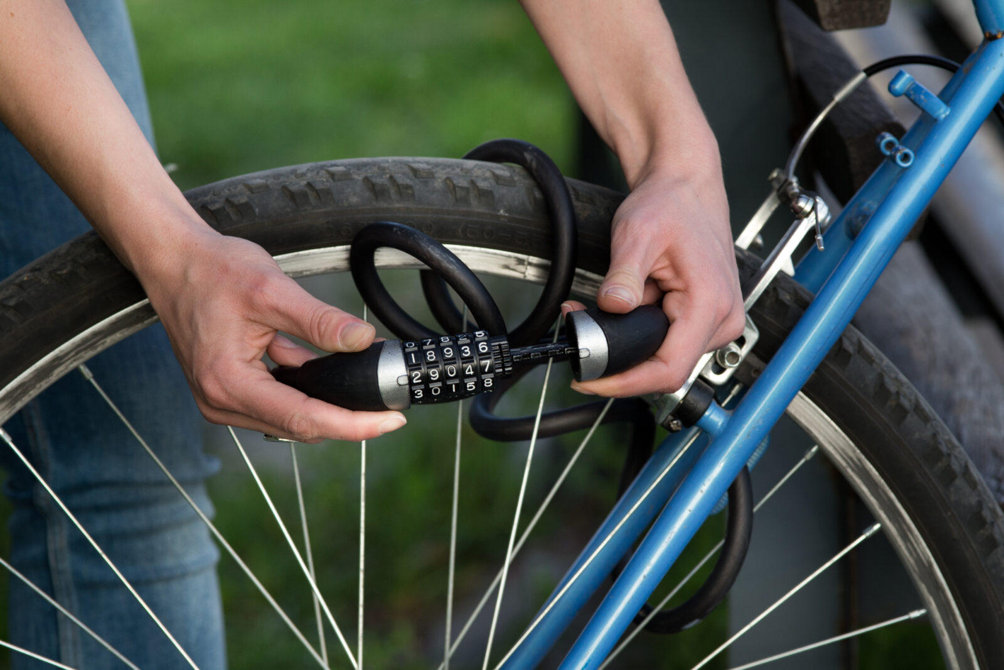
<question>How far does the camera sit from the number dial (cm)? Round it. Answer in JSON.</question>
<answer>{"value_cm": 70}</answer>
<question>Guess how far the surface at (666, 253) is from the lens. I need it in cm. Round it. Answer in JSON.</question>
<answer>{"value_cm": 75}</answer>
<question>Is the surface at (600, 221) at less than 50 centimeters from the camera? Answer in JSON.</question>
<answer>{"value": false}</answer>
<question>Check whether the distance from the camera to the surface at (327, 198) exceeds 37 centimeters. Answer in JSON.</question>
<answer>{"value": true}</answer>
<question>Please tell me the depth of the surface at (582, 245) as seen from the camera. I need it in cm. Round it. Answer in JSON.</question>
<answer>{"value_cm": 83}</answer>
